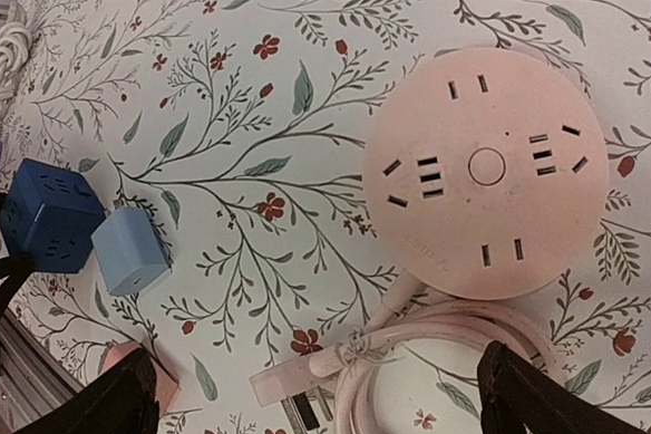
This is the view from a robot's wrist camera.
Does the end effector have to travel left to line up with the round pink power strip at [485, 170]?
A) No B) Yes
A
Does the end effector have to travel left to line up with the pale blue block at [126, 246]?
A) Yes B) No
A
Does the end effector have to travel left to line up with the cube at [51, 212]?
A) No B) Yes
B
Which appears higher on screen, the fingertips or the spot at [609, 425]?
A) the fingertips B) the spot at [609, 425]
A
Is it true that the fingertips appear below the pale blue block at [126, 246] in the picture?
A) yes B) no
A
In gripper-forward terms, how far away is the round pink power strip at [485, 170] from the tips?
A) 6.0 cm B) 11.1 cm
A
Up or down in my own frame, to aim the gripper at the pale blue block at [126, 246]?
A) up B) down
B
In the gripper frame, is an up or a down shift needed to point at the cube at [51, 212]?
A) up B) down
B
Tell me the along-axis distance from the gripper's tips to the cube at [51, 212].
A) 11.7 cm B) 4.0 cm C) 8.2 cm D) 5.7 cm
A
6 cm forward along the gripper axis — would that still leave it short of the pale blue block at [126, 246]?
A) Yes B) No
A
